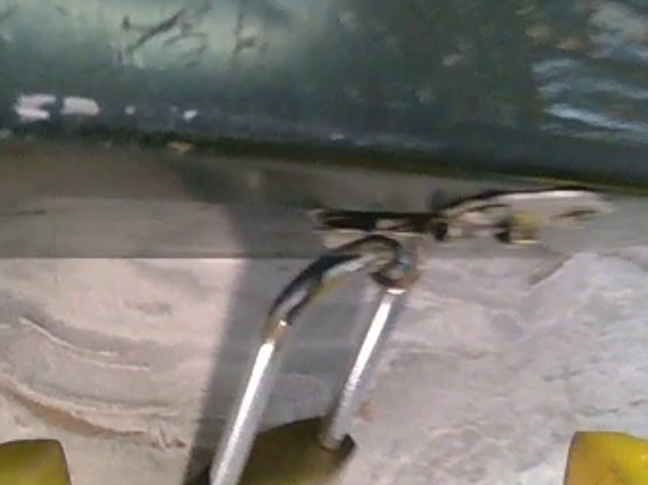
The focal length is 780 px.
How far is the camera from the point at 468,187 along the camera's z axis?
0.237 feet

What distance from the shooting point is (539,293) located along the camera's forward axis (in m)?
0.209

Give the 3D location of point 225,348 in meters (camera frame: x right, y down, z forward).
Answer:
(-0.019, 0.020, 0.148)

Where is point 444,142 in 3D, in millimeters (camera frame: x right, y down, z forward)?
(10, -8, 65)

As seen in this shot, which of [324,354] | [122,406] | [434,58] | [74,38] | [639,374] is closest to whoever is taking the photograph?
[74,38]

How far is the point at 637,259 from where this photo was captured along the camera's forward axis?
9.47 inches

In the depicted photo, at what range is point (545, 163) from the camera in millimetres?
73

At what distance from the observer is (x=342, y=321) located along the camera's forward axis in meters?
0.166

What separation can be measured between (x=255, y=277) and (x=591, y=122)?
0.286 feet

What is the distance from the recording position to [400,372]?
6.87 inches

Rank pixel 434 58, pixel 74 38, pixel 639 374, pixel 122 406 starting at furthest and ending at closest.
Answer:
1. pixel 639 374
2. pixel 122 406
3. pixel 434 58
4. pixel 74 38

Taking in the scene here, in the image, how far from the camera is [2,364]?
0.122 metres

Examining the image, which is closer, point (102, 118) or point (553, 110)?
point (102, 118)

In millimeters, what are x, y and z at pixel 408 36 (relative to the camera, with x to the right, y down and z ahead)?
(7, -17, 64)

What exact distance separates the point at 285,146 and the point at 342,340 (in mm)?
114

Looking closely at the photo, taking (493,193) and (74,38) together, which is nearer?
(74,38)

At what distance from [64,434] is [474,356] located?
100mm

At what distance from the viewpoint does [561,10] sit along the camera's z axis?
7.9cm

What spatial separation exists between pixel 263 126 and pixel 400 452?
0.131 meters

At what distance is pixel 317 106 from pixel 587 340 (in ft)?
0.596

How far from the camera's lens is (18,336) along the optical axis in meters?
0.124
